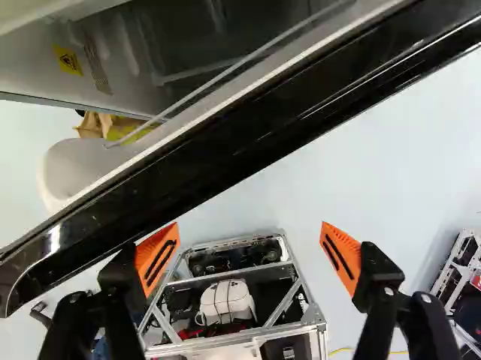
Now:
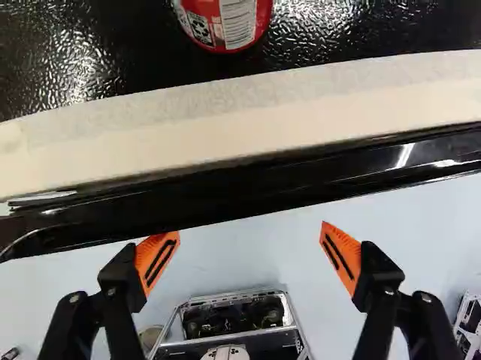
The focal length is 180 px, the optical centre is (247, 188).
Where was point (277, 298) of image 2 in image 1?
[275, 241]
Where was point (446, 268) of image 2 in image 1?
[445, 207]
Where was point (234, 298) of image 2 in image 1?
[235, 243]
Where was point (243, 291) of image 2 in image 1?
[243, 237]
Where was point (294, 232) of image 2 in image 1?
[291, 178]
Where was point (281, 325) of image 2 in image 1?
[278, 261]
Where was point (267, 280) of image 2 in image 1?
[266, 225]
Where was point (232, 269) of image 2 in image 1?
[231, 217]
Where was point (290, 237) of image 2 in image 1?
[287, 183]
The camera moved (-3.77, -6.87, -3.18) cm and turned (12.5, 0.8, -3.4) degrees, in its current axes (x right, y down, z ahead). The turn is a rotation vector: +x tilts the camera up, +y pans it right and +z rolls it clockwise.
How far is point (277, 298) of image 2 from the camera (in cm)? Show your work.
Same point in image 1: (275, 241)
Lens distortion: small
With the camera's turn undone = (275, 241) rotated by (-12.5, -0.8, 3.4) degrees = (270, 289)
Parallax in y = 289 - 298 = -9 px, too small to triangulate
Depth ~ 88.7 cm
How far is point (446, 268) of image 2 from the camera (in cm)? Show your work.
Same point in image 1: (445, 207)
Lens distortion: too large to triangulate
Depth ~ 99.3 cm
